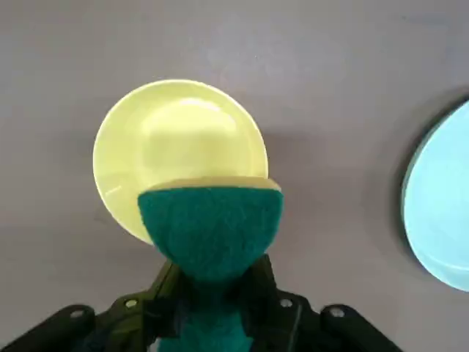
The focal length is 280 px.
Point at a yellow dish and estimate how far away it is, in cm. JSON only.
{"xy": [171, 130], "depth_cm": 22.5}
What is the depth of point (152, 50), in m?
0.215
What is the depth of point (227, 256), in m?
0.118
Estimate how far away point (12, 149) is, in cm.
23.1
